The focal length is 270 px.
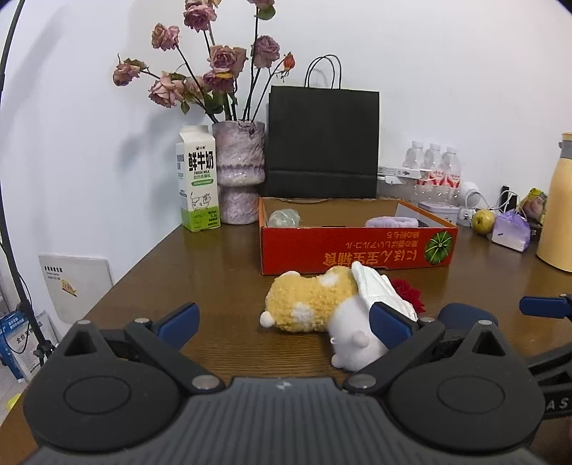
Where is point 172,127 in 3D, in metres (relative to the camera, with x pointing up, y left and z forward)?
(0.310, 0.311, 0.652)

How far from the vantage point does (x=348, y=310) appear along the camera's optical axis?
0.219m

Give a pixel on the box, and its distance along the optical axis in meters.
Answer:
(358, 250), 0.375 meters

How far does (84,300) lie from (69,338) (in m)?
1.064

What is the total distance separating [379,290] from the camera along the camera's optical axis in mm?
231

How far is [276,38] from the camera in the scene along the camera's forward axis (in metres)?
0.574

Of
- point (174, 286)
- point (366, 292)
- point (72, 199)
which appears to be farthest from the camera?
point (72, 199)

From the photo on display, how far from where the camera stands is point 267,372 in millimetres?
208

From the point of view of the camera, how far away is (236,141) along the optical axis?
1.806 feet

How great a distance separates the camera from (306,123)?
0.558 metres

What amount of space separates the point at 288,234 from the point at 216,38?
0.620 meters

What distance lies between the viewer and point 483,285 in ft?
1.098

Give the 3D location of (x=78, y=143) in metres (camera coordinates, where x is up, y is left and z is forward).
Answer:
(0.313, 0.682, 0.646)

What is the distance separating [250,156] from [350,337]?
1.552ft

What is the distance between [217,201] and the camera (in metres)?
0.586

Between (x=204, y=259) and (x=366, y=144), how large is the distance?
42.6 centimetres

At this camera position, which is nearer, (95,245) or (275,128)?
(275,128)

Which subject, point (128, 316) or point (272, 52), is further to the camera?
point (272, 52)
